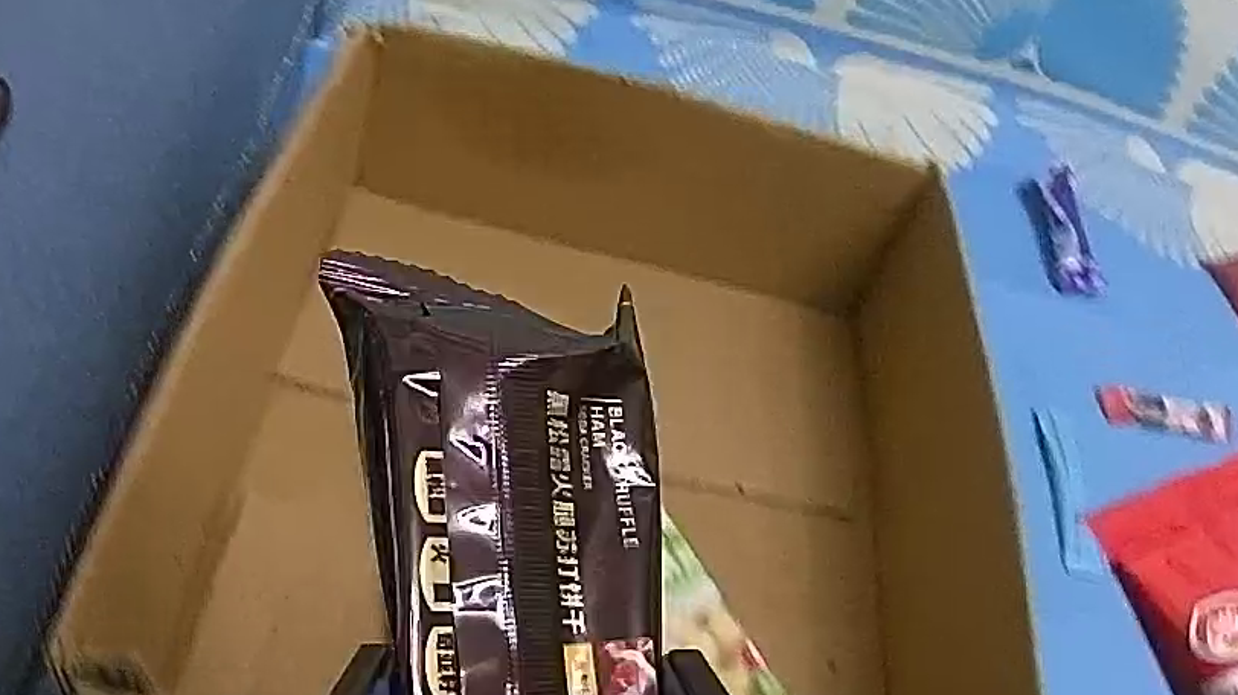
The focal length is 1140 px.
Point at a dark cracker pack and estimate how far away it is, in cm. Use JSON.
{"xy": [526, 601], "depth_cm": 14.0}
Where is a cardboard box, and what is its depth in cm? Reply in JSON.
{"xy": [946, 448], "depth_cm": 41.7}
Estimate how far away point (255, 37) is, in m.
0.514
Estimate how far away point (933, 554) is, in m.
0.406
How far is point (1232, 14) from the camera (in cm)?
70.1
